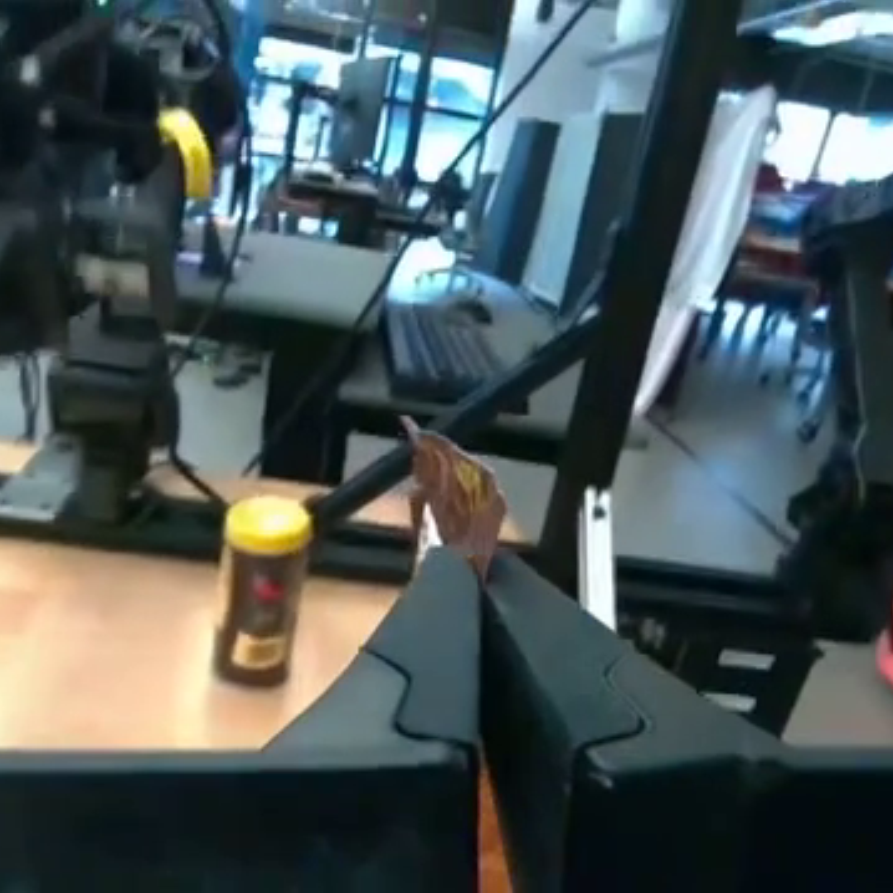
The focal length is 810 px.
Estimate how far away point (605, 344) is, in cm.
57.6
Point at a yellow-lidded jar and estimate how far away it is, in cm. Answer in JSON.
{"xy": [264, 521], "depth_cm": 46.3}
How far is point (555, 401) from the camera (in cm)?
93.4
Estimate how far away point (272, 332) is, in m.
0.862
